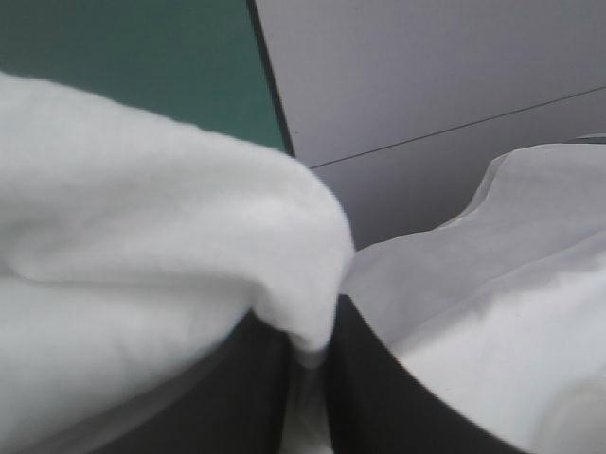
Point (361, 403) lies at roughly 7 cm from the camera.
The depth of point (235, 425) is 7 cm.
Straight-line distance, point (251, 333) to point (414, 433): 4 cm.
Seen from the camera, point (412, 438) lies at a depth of 6 cm.
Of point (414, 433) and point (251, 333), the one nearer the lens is point (414, 433).
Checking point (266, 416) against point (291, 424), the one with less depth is point (266, 416).
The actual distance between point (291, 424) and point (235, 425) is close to 5 cm.
